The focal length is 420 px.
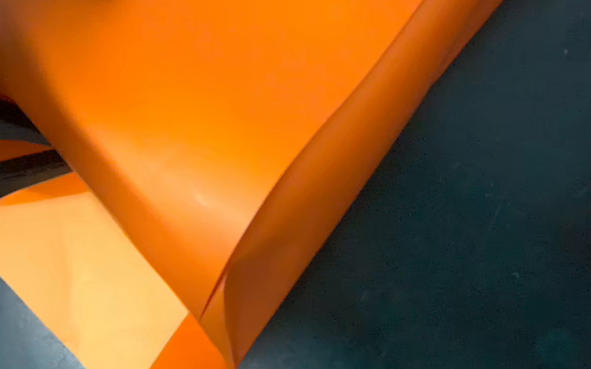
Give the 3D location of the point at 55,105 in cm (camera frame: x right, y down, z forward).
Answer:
(-7.5, -2.3, 12.0)

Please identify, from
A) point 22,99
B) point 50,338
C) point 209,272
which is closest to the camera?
point 209,272

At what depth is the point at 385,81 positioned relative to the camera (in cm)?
11.7

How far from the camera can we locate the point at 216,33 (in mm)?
117

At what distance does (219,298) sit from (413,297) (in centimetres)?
9.7

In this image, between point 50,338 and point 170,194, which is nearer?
point 170,194

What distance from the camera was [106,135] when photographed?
11.3cm

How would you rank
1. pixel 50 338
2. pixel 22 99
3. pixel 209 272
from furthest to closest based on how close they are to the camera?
pixel 50 338 > pixel 22 99 > pixel 209 272

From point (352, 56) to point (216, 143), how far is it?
0.041 meters

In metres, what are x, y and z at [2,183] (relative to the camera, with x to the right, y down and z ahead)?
(-0.104, 0.000, 0.132)

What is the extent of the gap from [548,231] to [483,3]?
0.089 meters

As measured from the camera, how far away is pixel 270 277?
0.128 metres

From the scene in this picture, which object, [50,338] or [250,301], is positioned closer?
[250,301]

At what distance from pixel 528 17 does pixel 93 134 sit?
7.16 inches

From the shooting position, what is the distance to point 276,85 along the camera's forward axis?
0.369 feet

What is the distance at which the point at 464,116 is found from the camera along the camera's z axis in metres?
0.191

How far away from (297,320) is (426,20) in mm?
115

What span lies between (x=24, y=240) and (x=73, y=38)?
0.119 m

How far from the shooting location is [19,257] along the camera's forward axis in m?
0.188

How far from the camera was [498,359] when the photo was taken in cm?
17.4

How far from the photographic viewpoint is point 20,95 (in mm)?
129

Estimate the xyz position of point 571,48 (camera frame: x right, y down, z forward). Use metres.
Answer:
(0.107, -0.051, 0.195)

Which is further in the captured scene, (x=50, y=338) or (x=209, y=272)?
(x=50, y=338)
